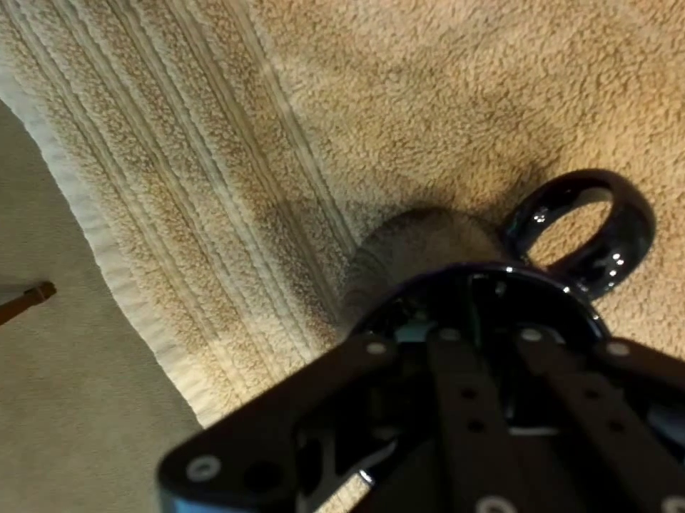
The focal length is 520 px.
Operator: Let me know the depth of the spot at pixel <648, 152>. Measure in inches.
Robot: about 8.5 in
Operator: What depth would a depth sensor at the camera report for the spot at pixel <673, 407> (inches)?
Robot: about 4.1 in
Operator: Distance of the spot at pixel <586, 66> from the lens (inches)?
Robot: about 8.2 in
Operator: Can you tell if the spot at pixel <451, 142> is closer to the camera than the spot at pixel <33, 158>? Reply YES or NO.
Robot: YES
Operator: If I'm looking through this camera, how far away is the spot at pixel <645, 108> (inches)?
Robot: about 8.3 in
